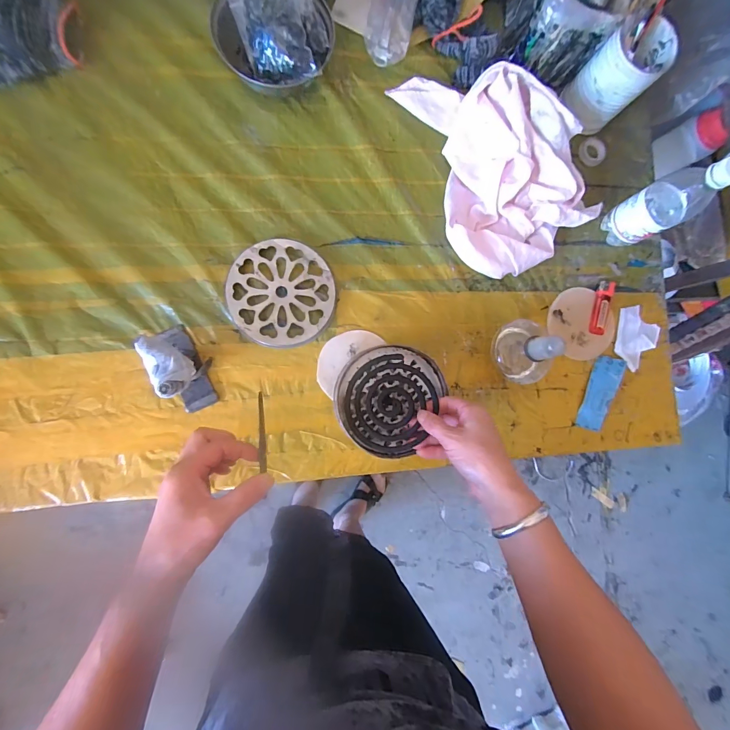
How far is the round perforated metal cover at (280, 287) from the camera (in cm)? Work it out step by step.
Opposite edges: (224, 293), (336, 293)
Actual size ≈ 14.9 cm
Apparent size = 336 − 224 = 112 px
Focal length ≈ 370 px
Distance from the camera = focal length × actual size / apparent size = 370 × 14.9 / 112 = 49.2 cm
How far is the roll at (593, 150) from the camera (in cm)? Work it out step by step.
Opposite edges: (592, 136), (592, 167)
Actual size ≈ 4.7 cm
Apparent size = 167 − 136 = 31 px
Distance from the camera = focal length × actual size / apparent size = 370 × 4.7 / 31 = 56.1 cm
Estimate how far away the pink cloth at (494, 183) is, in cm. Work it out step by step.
Opposite edges: (416, 77), (501, 279)
Actual size ≈ 30.0 cm
Apparent size = √((501 − 416)² + (279 − 77)²) = 219 px
Distance from the camera = focal length × actual size / apparent size = 370 × 30.0 / 219 = 50.7 cm
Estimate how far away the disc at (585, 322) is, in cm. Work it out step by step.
Opposite edges: (581, 287), (581, 361)
Actual size ≈ 11.0 cm
Apparent size = 361 − 287 = 74 px
Distance from the camera = focal length × actual size / apparent size = 370 × 11.0 / 74 = 55.0 cm
